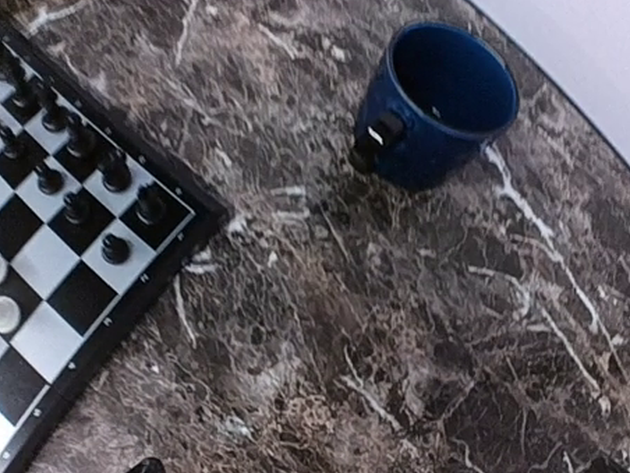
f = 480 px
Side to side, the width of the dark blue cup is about 0.08 m.
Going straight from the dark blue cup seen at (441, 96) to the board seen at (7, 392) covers 0.34 m.
